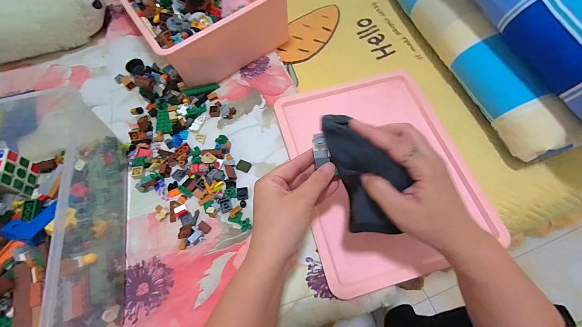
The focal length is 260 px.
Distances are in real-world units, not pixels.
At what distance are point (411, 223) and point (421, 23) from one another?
0.384 meters

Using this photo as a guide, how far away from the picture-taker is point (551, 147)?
33.8 cm

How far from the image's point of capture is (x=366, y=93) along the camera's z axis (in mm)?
441

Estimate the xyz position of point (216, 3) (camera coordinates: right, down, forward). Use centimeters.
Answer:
(-15.2, -32.7, 53.8)

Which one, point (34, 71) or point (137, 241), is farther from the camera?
point (34, 71)

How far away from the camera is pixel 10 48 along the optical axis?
1.597ft

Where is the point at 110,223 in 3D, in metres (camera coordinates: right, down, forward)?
(-0.236, 0.078, 0.345)

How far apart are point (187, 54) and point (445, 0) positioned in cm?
41.4

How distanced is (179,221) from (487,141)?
46.4cm

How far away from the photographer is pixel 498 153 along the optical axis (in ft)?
1.264

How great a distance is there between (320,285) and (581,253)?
1021 mm

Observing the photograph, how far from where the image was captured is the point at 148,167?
1.339 feet

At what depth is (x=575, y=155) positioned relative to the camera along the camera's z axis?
372mm

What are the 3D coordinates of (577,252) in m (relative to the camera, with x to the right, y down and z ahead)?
(0.909, 0.282, 0.838)

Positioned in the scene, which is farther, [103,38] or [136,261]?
[103,38]

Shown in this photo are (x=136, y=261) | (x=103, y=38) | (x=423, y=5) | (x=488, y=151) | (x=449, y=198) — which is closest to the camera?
(x=449, y=198)

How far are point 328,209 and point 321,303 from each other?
117 millimetres

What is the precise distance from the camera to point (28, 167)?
0.400 metres

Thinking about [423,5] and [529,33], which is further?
[423,5]

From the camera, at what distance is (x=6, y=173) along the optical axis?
0.363 meters

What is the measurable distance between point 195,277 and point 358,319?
21.86 inches

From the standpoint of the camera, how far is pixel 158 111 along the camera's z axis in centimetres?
45.9

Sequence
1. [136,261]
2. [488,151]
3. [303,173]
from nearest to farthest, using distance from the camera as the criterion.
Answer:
[303,173], [136,261], [488,151]
